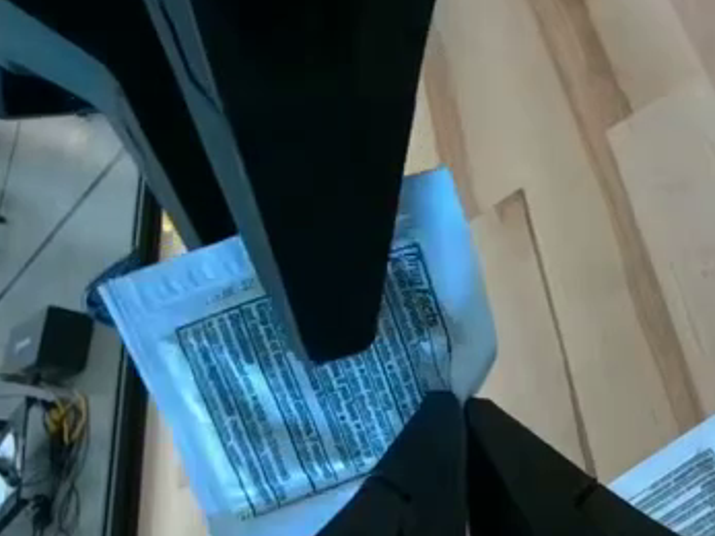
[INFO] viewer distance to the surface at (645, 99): 26.6 cm
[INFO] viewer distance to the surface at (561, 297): 26.5 cm
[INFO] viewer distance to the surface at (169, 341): 10.5 cm
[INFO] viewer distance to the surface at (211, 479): 10.8 cm
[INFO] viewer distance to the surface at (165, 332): 10.5 cm
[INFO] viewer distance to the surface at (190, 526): 42.3 cm
